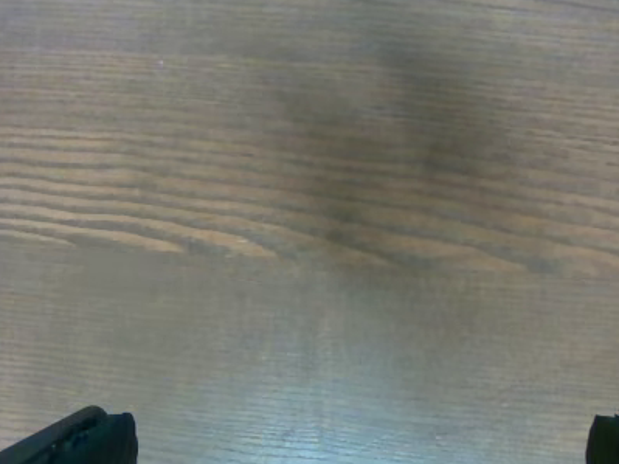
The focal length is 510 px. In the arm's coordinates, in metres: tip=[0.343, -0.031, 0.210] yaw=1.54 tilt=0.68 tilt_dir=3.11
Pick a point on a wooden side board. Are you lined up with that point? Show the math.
Wooden side board: pixel (363, 401)
Where the gripper would land, going straight down: (361, 395)
Gap right in the picture: about 0.002 m
Gap up in the picture: about -0.003 m
Picture right, in the arm's axes = (cos(yaw), sin(yaw)) = (cos(1.54), sin(1.54)) = (0.031, 1.000)
Picture up, in the arm's axes = (-sin(yaw), cos(yaw)) = (-1.000, 0.031)
Move = gap right * picture right + gap up * picture up = 0.002 * (0.031, 1.000) + (-0.003) * (-1.000, 0.031) = (0.003, 0.002) m
Goal = tip + move = (0.343, -0.031) + (0.003, 0.002) = (0.346, -0.029) m
Distance to move = sqrt(0.003^2 + 0.002^2) = 0.004 m
Lined up (within 0.02 m)? 0.004 < 0.02, so yes
